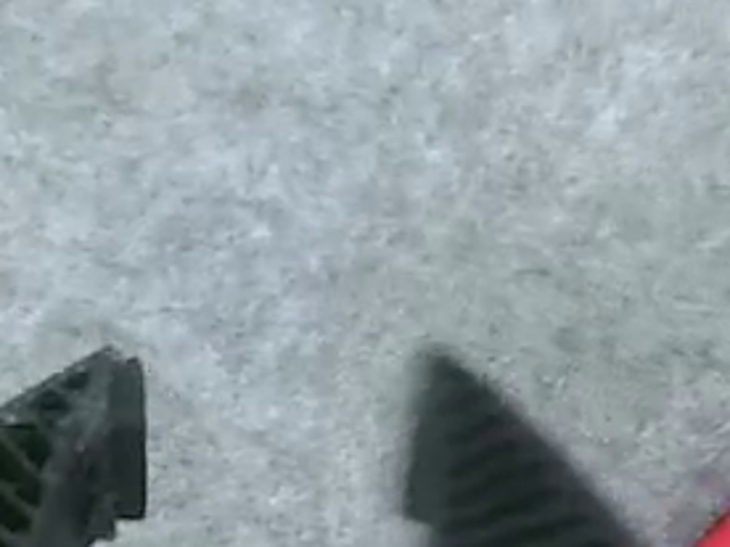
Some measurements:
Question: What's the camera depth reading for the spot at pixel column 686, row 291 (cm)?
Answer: About 20.0 centimetres from the camera.

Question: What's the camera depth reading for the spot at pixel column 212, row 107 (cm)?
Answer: About 17.5 centimetres from the camera.

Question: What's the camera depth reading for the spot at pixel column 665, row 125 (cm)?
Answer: About 19.4 centimetres from the camera.

